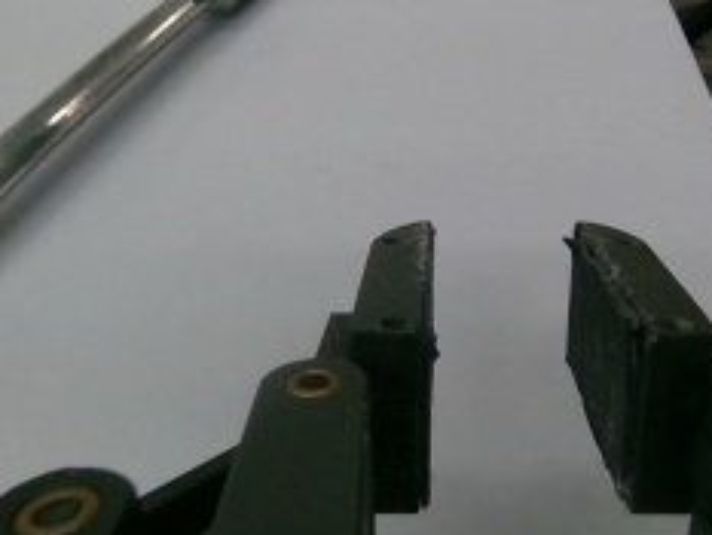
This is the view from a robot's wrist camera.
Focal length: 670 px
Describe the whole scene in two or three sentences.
A dark gripper with two separated jaws reaches in from the bottom of the view over a plain, pale surface. A shiny metallic rod lies across the upper left corner. A small dark area is visible past the edge of the surface at the upper right.
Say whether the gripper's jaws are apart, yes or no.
Yes, they are apart.
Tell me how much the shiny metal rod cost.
Can't tell from the photo.
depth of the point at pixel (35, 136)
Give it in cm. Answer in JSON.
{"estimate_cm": 20.7}
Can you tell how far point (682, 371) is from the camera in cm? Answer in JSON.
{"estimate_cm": 7.2}
